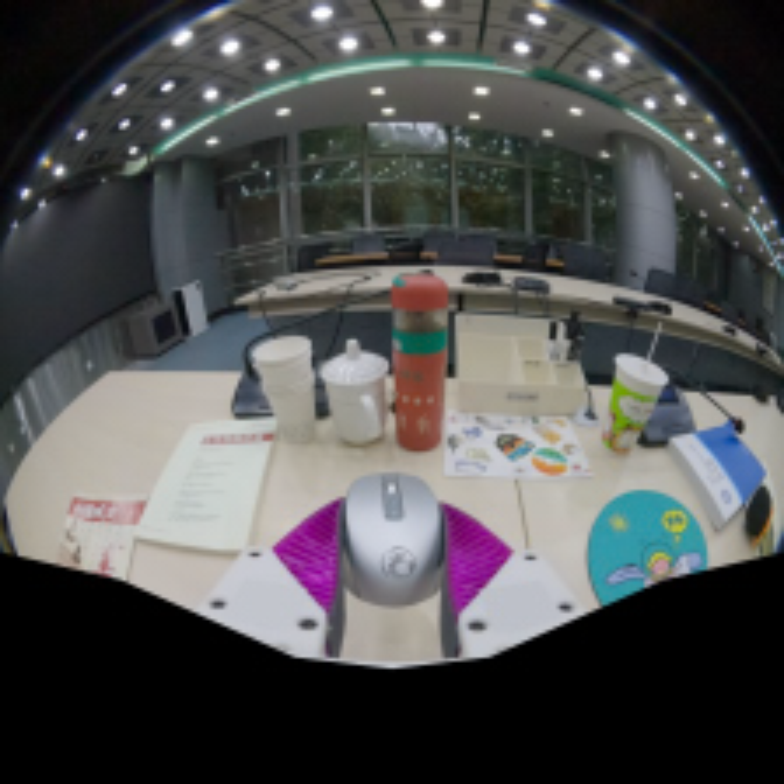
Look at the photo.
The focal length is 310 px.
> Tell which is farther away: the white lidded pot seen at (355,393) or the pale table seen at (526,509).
white lidded pot
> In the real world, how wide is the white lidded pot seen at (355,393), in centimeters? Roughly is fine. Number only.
7
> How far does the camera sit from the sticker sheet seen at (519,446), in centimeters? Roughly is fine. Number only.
41
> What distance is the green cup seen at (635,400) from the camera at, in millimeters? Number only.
307
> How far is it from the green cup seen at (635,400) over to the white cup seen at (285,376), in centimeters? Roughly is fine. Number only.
46
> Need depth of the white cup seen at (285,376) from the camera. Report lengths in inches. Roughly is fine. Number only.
15
